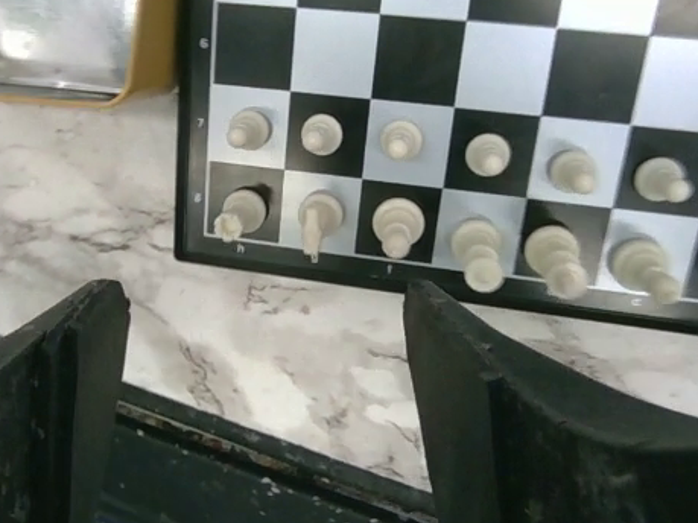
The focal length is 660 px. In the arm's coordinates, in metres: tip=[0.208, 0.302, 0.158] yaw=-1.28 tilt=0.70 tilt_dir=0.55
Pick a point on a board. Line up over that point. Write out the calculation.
Board: pixel (634, 2)
Where the gripper would land: (340, 201)
Offset right in the image ≈ 0.102 m
Offset up in the image ≈ 0.073 m
Image right, in the arm's axes = (cos(yaw), sin(yaw)) = (cos(-1.28), sin(-1.28)) = (0.287, -0.958)
Image up, in the arm's axes = (-sin(yaw), cos(yaw)) = (0.958, 0.287)
Move = offset right × image right + offset up × image up = 0.102 × (0.287, -0.958) + 0.073 × (0.958, 0.287) = (0.099, -0.077) m
Goal = tip + move = (0.208, 0.302) + (0.099, -0.077) = (0.307, 0.225) m
Distance to move = √(0.099² + (-0.077)²) = 0.125 m
Already lined up (within 0.02 m)? 0.125 ≥ 0.02, so no
